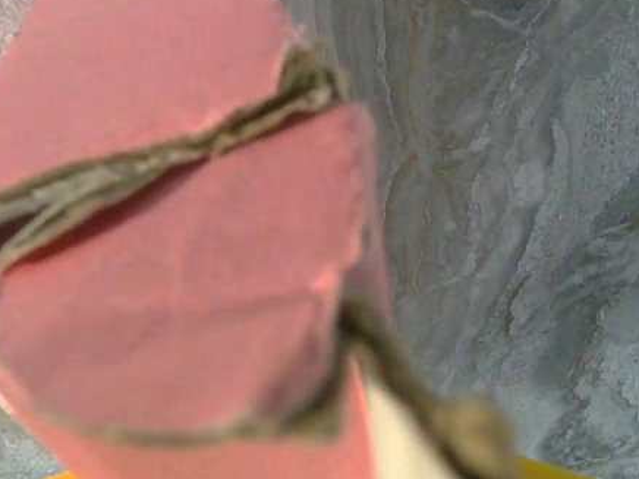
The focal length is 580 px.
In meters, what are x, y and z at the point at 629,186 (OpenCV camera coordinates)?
(0.140, -0.024, 0.264)

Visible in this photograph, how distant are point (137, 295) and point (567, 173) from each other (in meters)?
0.23

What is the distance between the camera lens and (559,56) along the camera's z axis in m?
0.21

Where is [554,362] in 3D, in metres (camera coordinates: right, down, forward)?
(0.134, 0.070, 0.331)

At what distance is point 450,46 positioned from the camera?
0.615 ft

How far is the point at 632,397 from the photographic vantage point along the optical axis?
0.40 m

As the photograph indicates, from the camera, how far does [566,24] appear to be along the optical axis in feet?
0.66

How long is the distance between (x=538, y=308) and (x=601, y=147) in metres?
0.09

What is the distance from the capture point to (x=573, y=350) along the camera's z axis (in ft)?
1.09

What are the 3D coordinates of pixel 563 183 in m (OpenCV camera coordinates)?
(0.103, -0.023, 0.247)

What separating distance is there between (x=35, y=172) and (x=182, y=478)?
30 mm

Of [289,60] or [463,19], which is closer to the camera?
[289,60]

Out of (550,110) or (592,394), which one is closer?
(550,110)

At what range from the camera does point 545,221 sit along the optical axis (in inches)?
10.10

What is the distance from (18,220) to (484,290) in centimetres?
24.3

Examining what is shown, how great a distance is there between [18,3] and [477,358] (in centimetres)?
25.3

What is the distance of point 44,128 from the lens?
5.2 centimetres

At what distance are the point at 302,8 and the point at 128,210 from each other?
0.423 feet

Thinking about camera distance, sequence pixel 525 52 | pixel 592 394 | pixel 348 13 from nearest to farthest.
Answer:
pixel 348 13 → pixel 525 52 → pixel 592 394

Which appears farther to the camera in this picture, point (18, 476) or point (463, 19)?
point (18, 476)

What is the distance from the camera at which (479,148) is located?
21.7cm

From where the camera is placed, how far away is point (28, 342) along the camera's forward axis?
0.04 m

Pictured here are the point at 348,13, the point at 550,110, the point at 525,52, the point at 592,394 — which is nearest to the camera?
the point at 348,13
